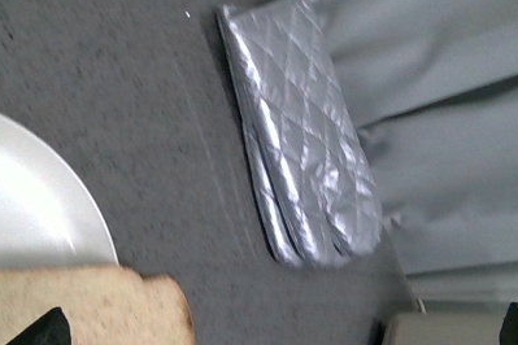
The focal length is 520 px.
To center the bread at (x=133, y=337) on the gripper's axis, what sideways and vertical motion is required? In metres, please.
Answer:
The gripper should go 0.061 metres left and 0.114 metres down.
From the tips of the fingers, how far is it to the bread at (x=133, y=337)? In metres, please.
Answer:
Looks like 0.178 metres.
